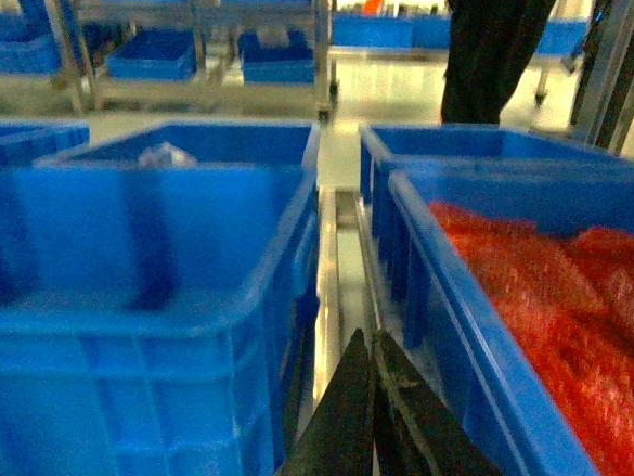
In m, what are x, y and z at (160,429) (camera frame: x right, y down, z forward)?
(-0.079, 0.097, 0.221)

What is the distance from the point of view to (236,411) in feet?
0.74

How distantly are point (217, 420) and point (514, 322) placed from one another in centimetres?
24.7

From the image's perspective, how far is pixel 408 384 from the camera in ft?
0.26

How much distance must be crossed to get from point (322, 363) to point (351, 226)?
1.523 feet

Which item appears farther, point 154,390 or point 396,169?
point 396,169

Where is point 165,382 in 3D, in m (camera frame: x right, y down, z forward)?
(-0.073, 0.070, 0.212)

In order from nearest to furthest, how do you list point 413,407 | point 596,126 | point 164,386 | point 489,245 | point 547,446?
1. point 413,407
2. point 547,446
3. point 164,386
4. point 489,245
5. point 596,126

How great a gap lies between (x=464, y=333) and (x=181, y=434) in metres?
0.15

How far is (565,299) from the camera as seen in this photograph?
0.39 meters

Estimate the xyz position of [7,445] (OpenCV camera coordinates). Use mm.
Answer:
(-163, 110, 234)

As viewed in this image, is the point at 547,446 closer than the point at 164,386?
Yes

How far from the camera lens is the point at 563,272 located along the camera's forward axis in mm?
418

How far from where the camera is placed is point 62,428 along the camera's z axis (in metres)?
0.23

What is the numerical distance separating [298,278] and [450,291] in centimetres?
11.3

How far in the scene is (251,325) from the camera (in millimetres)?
225

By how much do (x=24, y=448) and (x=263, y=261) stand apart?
0.16m

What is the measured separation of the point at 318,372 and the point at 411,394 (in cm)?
42.7

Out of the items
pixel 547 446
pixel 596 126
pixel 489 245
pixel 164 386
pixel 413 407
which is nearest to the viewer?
pixel 413 407

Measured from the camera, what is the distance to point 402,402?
7.5 centimetres

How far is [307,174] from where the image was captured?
0.47 meters

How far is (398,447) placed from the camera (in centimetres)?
7.3

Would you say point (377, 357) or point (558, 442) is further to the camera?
point (558, 442)
